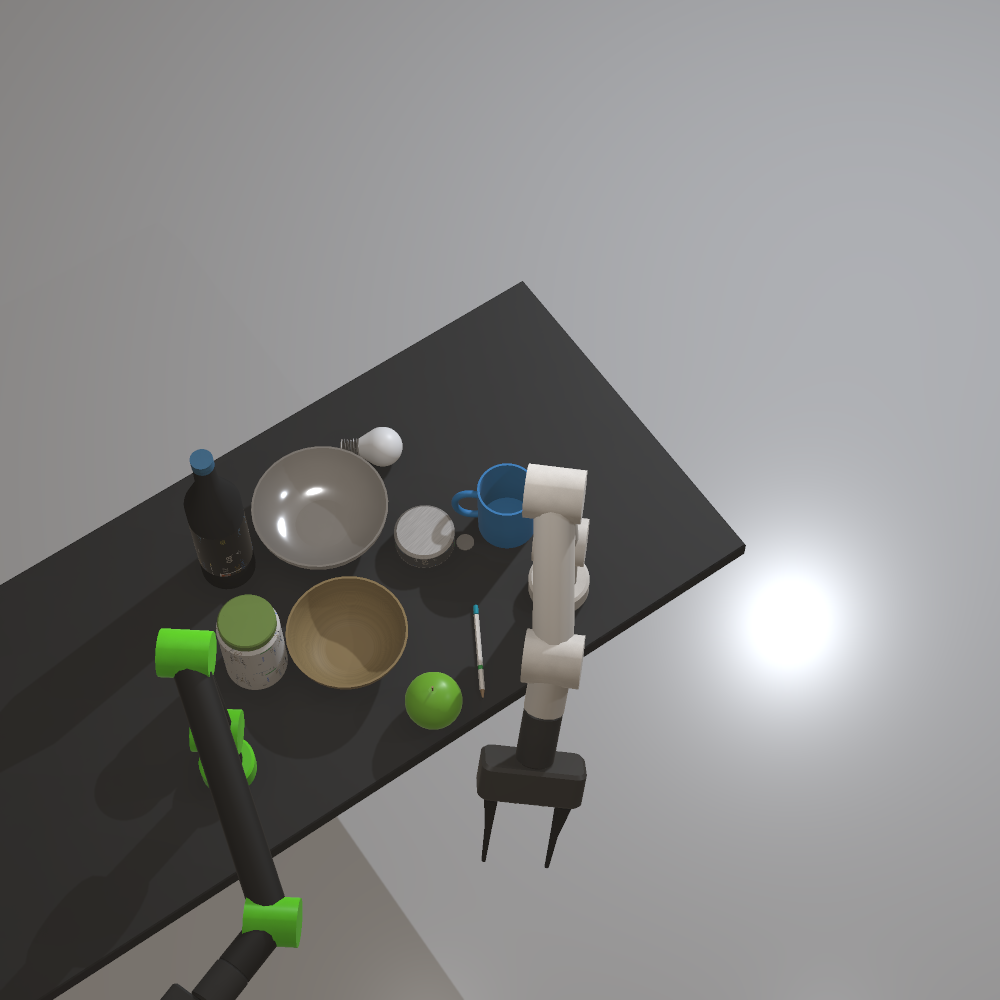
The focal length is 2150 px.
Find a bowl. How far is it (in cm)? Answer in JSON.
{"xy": [319, 507], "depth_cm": 306.0}
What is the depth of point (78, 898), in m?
2.792
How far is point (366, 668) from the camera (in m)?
2.939
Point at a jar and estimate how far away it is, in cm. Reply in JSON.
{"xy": [251, 642], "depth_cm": 281.4}
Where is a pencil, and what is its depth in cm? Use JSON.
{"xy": [479, 650], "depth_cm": 294.9}
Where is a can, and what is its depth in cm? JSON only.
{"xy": [424, 536], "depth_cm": 300.1}
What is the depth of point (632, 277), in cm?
411.0
